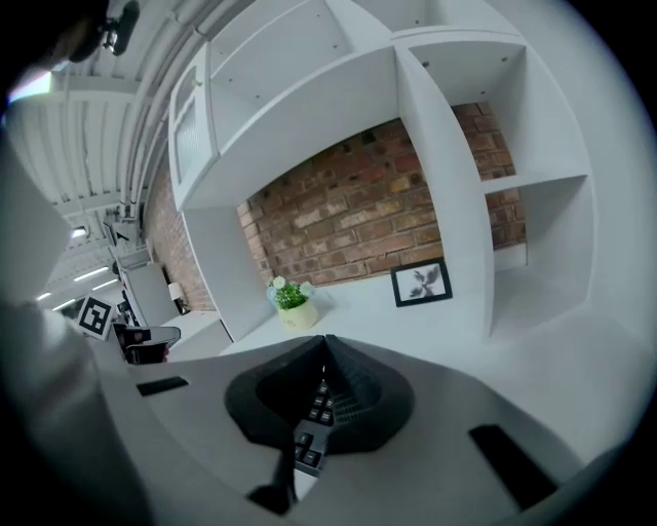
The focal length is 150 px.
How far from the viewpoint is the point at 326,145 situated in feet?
1.287

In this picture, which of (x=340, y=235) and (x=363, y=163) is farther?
(x=340, y=235)

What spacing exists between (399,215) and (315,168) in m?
0.329

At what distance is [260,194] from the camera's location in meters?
0.622

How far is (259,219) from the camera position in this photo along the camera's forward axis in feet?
2.170

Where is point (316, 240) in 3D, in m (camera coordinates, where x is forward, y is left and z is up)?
(0.582, 0.046, 0.070)

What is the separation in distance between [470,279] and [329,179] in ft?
1.605

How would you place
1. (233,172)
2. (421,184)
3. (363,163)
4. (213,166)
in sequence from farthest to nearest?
(363,163), (421,184), (233,172), (213,166)

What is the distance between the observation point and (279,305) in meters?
0.438

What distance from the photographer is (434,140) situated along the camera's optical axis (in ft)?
0.622

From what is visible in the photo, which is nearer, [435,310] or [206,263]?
[435,310]

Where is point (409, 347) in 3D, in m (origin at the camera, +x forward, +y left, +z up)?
(0.264, -0.159, -0.175)

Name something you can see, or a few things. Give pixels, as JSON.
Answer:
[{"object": "keyboard", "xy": [307, 437]}]

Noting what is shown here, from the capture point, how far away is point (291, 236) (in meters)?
0.622

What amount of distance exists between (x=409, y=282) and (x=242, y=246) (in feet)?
2.070

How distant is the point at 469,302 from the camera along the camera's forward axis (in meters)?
0.286

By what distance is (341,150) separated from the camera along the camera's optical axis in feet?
1.493

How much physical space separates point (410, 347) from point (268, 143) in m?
0.538
